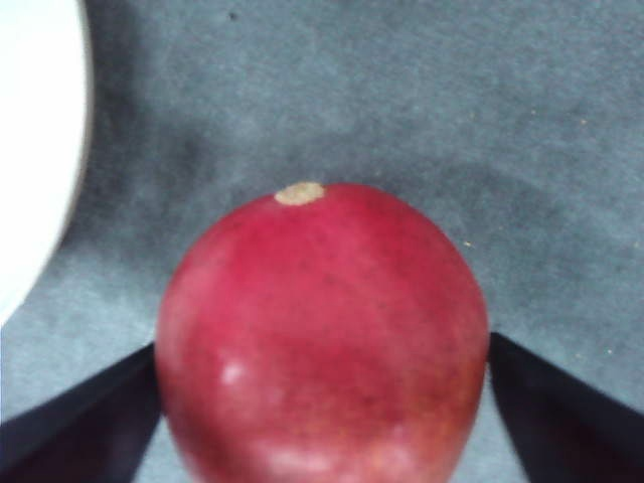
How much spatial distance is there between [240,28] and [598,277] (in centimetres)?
13.3

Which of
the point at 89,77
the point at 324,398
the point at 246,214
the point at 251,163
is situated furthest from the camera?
the point at 251,163

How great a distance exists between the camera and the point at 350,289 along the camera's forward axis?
0.081 meters

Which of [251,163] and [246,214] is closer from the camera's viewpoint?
[246,214]

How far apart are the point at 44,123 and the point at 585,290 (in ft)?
0.564

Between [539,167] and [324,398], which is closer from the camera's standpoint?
[324,398]

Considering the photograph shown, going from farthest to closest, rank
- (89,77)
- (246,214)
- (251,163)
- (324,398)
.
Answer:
(251,163) > (89,77) > (246,214) > (324,398)

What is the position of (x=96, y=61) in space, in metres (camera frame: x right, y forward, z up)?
(-0.071, 0.138, 0.054)

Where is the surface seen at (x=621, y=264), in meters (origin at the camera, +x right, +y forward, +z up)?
(0.091, 0.143, -0.007)

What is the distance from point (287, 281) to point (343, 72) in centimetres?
7.9

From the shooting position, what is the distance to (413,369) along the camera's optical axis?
0.259 ft

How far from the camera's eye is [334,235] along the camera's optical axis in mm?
88

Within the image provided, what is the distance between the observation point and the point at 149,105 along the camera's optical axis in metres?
0.139

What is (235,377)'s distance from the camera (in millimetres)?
80

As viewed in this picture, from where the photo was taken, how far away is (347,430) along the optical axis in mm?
76

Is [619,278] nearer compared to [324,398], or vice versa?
[324,398]

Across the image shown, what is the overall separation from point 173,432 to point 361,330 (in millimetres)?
45

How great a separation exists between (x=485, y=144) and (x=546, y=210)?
0.093ft

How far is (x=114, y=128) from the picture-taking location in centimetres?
14.1

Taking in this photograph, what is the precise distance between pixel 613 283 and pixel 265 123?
0.120 meters

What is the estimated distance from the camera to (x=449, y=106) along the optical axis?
13.6cm

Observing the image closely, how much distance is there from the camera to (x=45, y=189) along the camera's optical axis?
133 millimetres

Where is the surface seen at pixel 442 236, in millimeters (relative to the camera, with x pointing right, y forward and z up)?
(25, 103, 1)
